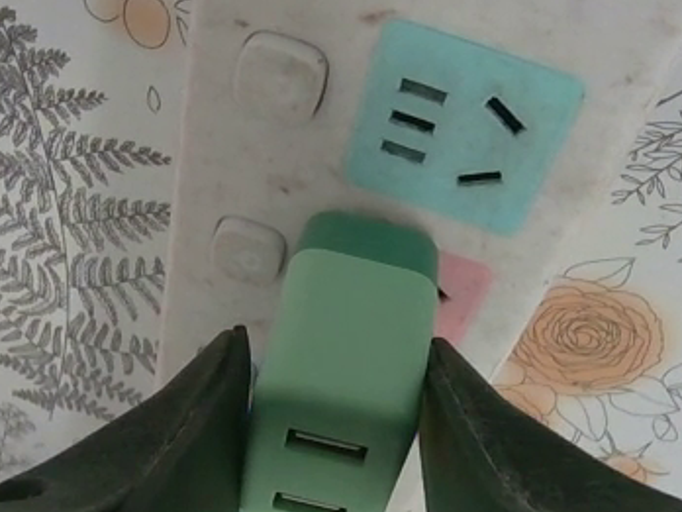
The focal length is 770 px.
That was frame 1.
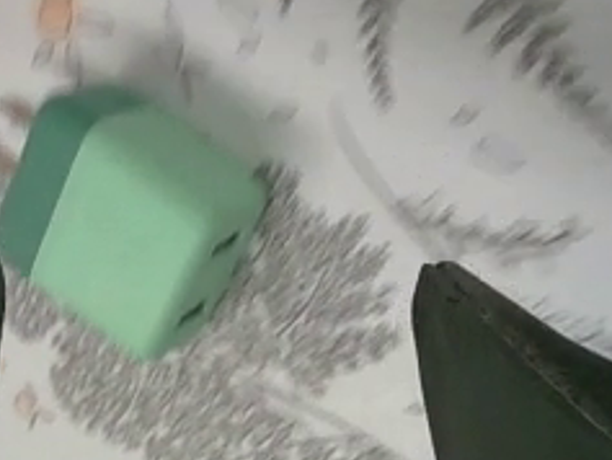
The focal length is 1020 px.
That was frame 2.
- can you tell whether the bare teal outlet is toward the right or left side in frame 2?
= left
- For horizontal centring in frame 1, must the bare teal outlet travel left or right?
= left
